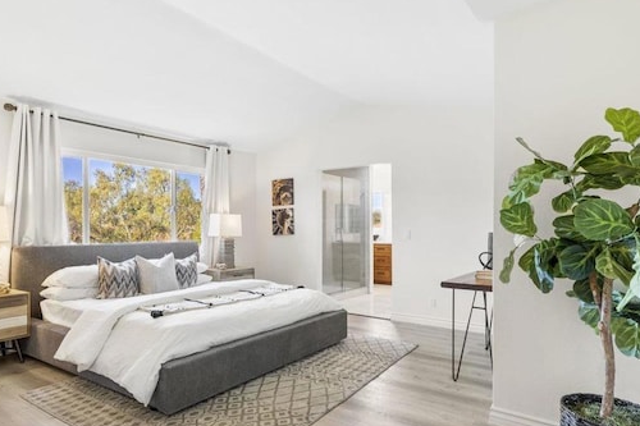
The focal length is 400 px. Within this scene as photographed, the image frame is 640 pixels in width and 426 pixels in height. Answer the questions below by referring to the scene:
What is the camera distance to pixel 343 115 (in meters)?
5.81

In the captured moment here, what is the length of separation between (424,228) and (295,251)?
7.04ft

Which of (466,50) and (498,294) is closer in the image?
(498,294)

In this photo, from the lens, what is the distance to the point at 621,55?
2.21 meters

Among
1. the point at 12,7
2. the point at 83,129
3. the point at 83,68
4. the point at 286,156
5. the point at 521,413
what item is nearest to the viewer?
the point at 521,413

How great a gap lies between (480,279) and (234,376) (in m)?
2.02

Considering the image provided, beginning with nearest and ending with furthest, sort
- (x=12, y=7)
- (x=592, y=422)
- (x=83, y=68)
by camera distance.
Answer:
1. (x=592, y=422)
2. (x=12, y=7)
3. (x=83, y=68)

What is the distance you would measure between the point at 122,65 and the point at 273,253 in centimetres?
362

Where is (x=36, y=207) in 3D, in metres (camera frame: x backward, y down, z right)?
(-4.00, -0.05, -2.86)

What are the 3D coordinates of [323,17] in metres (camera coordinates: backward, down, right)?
(-3.03, -1.42, 0.02)

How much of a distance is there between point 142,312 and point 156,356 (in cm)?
59

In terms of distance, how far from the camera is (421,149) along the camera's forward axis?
5125 millimetres

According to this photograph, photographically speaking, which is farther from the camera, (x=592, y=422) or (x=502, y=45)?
(x=502, y=45)

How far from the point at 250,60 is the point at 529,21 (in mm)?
2580

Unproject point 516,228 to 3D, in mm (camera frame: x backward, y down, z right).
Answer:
(-1899, 75, 908)

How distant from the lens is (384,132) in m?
5.42

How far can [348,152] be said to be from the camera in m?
5.76

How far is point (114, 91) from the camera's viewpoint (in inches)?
163

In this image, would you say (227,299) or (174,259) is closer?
(227,299)

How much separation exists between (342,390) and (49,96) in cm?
392

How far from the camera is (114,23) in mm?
3216

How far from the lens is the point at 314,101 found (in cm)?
536

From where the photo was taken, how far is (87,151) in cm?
459
